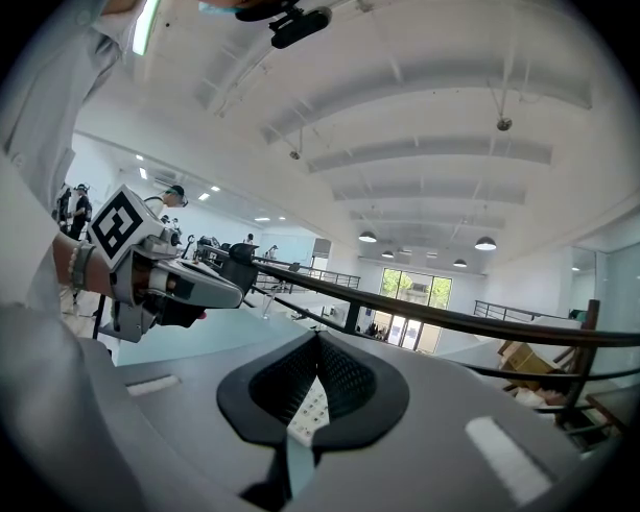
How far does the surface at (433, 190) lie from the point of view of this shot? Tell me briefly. Roughly 3.66 meters from the viewpoint.
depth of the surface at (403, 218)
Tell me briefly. Around 5.35 meters.
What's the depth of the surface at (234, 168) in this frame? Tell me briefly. 2.94 meters, roughly.
